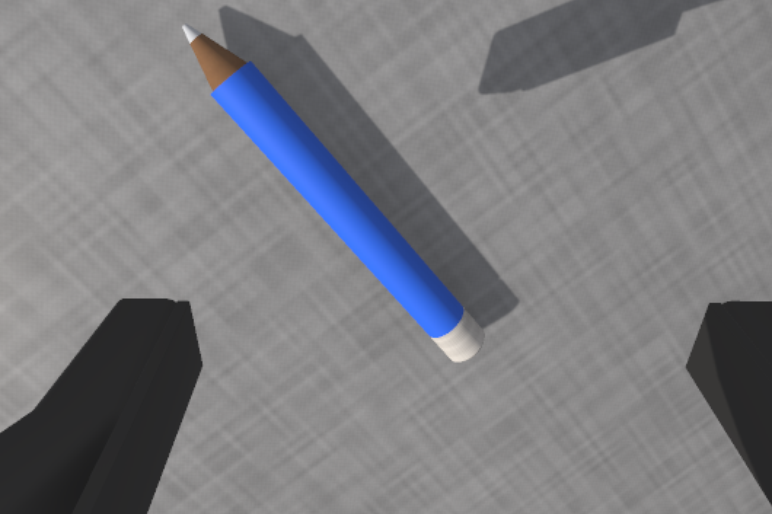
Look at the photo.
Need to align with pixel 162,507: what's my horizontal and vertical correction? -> Left: 73 mm; down: 96 mm.
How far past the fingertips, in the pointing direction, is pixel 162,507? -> 31 mm.
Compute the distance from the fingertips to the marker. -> 53 mm.
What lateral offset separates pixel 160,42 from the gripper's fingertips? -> Left: 61 mm.
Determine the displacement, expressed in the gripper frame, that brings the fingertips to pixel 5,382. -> Left: 107 mm; down: 52 mm; forward: 38 mm.
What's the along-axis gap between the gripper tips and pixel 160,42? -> 64 mm.
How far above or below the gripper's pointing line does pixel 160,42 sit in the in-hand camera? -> Up: 28 mm.
